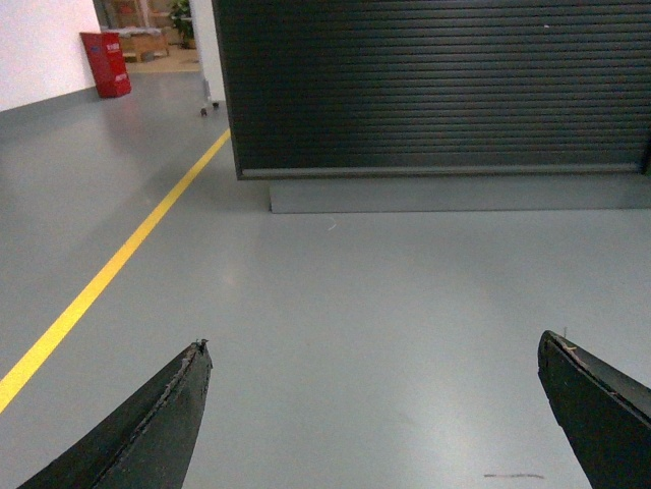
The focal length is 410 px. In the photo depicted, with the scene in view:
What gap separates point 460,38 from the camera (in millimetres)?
1133

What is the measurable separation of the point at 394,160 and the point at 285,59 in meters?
0.444

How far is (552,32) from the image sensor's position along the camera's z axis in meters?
1.126

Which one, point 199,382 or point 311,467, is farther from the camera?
point 311,467

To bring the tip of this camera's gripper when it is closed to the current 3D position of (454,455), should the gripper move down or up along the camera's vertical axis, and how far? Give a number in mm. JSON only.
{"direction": "down", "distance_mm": 315}

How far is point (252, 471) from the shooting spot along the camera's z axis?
65.2 centimetres

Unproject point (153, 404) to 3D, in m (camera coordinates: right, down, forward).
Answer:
(-0.034, 0.029, 0.076)

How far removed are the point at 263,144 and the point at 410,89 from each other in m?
0.476

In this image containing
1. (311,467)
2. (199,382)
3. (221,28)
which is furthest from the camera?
(221,28)

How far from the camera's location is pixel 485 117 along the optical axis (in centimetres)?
124.0

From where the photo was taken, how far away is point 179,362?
0.089m

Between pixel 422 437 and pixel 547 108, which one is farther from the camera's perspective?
pixel 547 108

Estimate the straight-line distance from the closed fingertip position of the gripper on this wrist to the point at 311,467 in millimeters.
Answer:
649

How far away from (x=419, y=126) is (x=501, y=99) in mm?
252

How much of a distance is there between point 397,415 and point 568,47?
110.6 centimetres

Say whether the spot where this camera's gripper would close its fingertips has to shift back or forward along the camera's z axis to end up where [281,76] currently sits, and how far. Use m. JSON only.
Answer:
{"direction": "forward", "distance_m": 1.089}

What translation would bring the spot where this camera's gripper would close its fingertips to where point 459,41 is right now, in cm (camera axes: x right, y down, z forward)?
(33.9, -61.3, 103.7)

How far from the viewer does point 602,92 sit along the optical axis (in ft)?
3.943

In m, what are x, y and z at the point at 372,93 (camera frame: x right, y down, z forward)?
(0.112, -0.471, 1.208)

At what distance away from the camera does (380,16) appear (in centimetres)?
110.8

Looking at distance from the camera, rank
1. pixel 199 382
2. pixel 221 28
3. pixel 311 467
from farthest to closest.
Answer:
pixel 221 28, pixel 311 467, pixel 199 382

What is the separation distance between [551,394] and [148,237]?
55.27 inches

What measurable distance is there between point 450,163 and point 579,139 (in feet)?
1.323

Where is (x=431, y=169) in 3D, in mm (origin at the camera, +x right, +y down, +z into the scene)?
(313, -268, 1324)

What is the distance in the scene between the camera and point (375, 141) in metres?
1.279

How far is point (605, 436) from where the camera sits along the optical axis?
0.078 m
